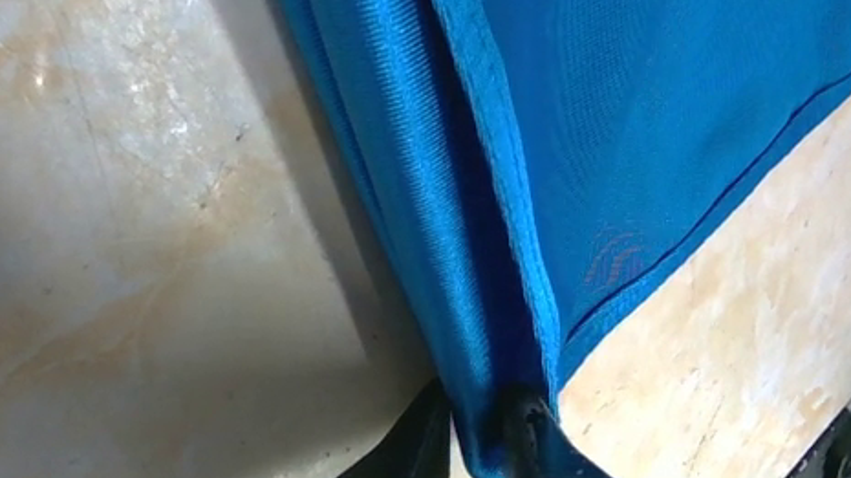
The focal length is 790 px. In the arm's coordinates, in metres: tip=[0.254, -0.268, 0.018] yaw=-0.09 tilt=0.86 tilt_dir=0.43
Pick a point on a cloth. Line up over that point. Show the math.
Cloth: at (588, 30)
Going straight down, the gripper lands at: (474, 403)
Gap right in the image ≈ 0.027 m
Gap up in the image ≈ 0.065 m
Image right, in the arm's axes = (cos(yaw), sin(yaw)) = (cos(-0.09), sin(-0.09)) = (0.996, -0.090)
Image up, in the arm's axes = (-sin(yaw), cos(yaw)) = (0.090, 0.996)
Move = gap right × image right + gap up × image up = 0.027 × (0.996, -0.090) + 0.065 × (0.090, 0.996) = (0.033, 0.062) m
Target = tip + move = (0.254, -0.268) + (0.033, 0.062) = (0.287, -0.206) m
Distance to move = √(0.033² + 0.062²) = 0.070 m
Lined up already (within 0.02 m)? 0.070 ≥ 0.02, so no
